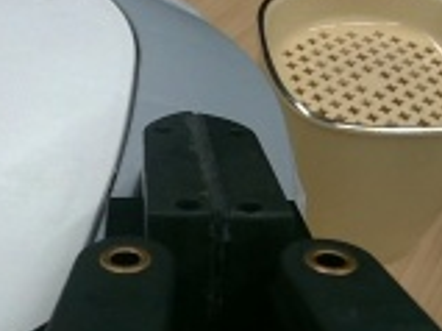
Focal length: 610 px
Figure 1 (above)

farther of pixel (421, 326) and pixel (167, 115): Pixel (167, 115).
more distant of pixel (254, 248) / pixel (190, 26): Pixel (190, 26).
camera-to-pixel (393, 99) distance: 37.3 cm.
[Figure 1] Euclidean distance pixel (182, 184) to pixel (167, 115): 3.9 cm.
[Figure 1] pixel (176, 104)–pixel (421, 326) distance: 8.3 cm.
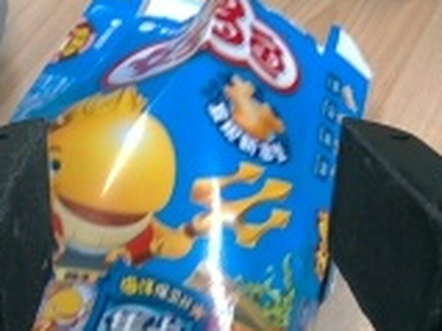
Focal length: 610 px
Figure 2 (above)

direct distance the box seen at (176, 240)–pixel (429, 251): 8.1 cm.
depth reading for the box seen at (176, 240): 14.1 cm.
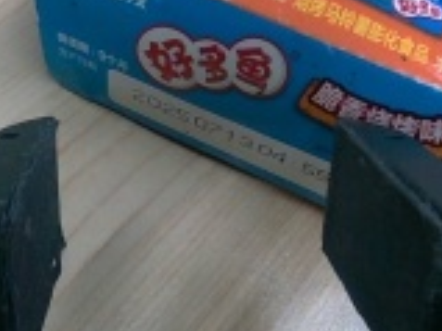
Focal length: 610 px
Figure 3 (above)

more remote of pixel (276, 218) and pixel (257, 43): Pixel (276, 218).
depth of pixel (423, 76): 10.0 cm.
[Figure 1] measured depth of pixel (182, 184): 9.2 cm.
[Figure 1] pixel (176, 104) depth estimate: 13.6 cm.
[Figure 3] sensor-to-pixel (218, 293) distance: 12.2 cm.
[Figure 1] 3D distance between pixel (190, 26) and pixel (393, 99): 23.3 cm.
